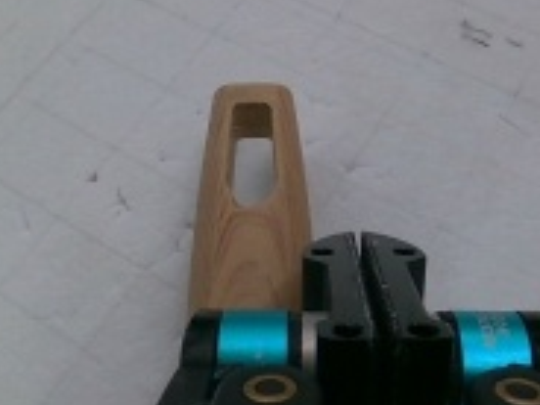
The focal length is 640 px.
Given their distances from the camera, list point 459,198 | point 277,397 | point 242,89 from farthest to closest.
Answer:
point 459,198 → point 242,89 → point 277,397

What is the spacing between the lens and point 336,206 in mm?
137

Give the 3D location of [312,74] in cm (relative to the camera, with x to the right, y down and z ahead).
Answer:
(1.0, -3.0, 15.5)

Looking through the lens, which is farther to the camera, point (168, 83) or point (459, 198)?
point (168, 83)

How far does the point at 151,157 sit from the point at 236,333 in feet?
0.251

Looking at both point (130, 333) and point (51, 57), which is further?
point (51, 57)

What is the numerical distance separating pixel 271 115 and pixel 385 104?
43mm

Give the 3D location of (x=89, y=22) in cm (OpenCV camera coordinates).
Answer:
(-4.6, -4.5, 16.8)

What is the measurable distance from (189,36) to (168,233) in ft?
0.178

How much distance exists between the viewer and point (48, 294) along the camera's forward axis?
5.20 inches

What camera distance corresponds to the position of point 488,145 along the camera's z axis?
142mm

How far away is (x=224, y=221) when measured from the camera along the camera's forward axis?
10.0 centimetres

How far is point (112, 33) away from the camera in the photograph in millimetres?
165

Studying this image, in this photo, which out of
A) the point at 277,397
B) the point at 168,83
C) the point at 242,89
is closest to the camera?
the point at 277,397

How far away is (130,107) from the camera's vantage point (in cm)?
15.4

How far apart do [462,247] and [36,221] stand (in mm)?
91

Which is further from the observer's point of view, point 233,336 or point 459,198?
point 459,198

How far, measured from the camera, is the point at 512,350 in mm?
76

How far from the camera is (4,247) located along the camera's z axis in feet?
0.453

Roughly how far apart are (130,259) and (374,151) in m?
0.058

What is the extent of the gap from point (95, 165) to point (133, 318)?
3.8cm

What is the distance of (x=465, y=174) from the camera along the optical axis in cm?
13.9

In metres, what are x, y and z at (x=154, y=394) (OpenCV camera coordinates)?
(-0.022, 0.037, 0.120)
